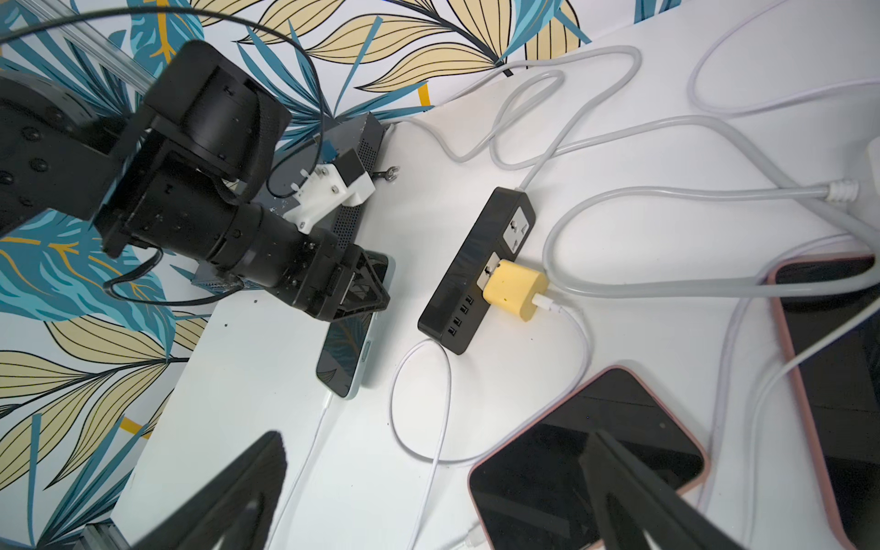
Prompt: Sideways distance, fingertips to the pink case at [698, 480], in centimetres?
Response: 15.4 centimeters right

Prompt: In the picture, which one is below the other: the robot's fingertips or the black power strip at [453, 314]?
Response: the robot's fingertips

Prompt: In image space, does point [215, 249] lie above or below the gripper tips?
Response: above

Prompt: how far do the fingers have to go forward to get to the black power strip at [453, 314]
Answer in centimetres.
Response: 16.9 centimeters

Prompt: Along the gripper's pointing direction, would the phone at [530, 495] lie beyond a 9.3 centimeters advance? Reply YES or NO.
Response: NO

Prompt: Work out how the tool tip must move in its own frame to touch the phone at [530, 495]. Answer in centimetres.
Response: 6.7 centimeters right / 14.2 centimeters down / 6.7 centimeters forward

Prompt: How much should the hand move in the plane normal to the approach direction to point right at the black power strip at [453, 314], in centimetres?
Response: 1.7 centimeters right / 6.8 centimeters down

